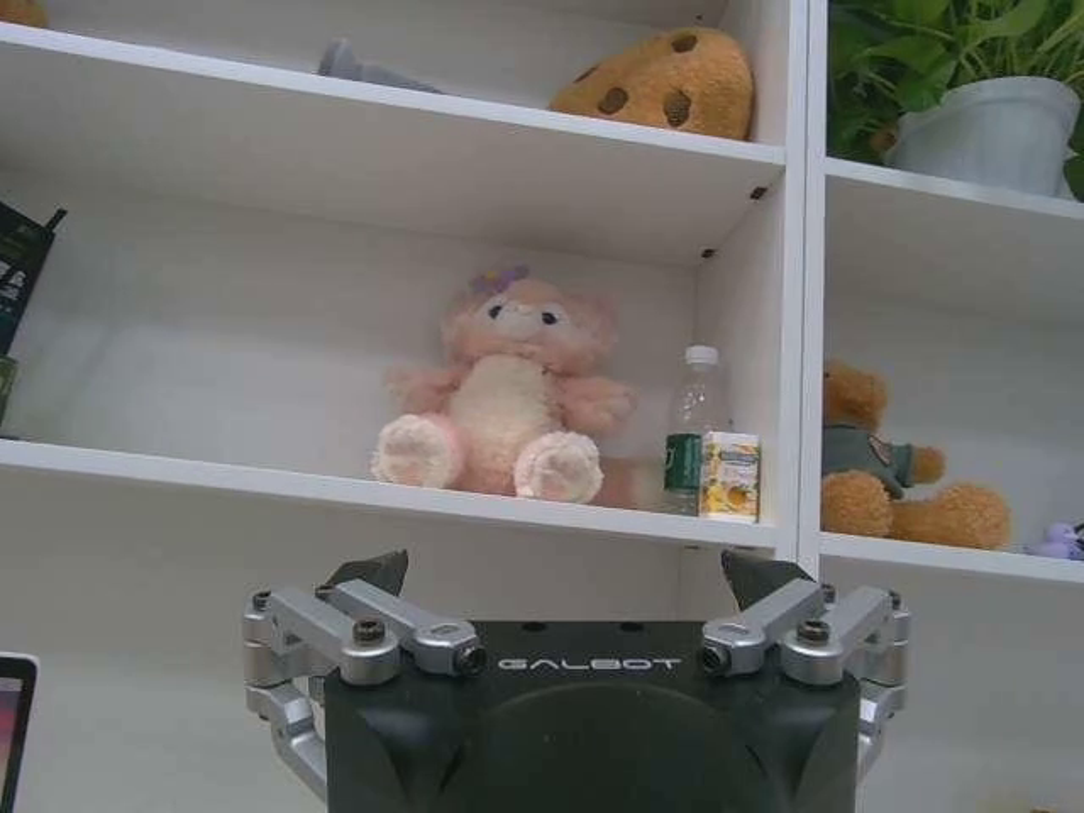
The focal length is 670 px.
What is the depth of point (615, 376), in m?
0.79
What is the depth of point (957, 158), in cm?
67.3
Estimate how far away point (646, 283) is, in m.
0.82
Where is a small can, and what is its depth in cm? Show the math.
Location: (729, 456)
Edge pixels: (702, 476), (760, 478)
Apparent size = sqrt((760 - 702)^2 + (478 - 476)^2) = 58 px
Real size ≈ 4.9 cm
Distance = focal length * real size / apparent size = 670 * 4.9 / 58 = 56.6 cm
